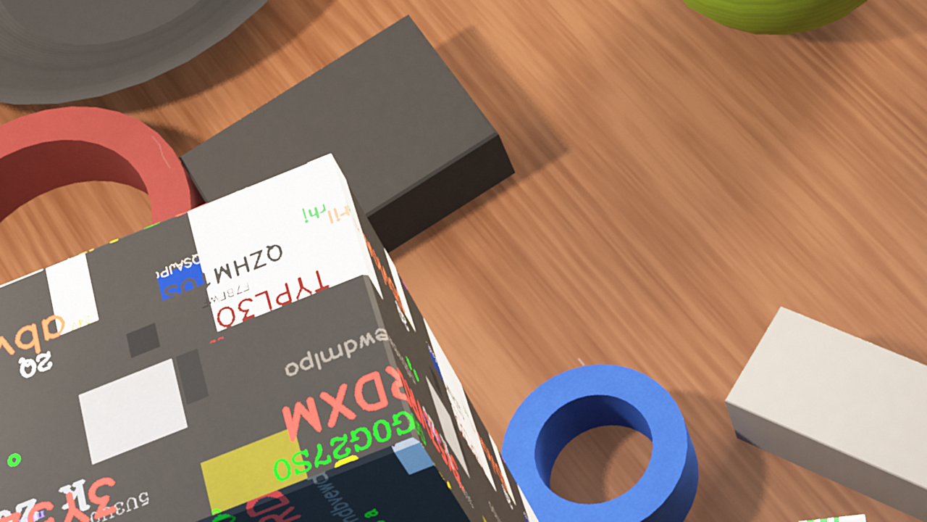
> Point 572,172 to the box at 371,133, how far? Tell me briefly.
Looks like 6 cm.
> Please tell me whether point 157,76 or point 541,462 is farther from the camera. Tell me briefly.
Point 157,76.
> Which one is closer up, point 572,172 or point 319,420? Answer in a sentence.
I'd say point 319,420.
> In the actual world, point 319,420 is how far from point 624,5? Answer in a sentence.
It's about 34 cm.
